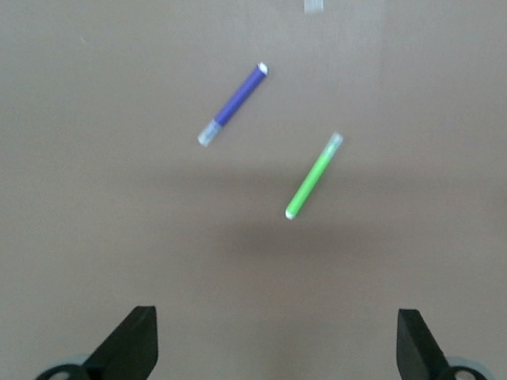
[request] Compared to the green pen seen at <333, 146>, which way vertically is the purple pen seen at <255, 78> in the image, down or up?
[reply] Up
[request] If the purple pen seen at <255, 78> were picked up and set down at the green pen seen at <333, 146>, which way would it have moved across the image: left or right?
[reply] Right
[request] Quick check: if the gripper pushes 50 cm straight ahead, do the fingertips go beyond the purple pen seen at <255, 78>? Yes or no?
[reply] Yes
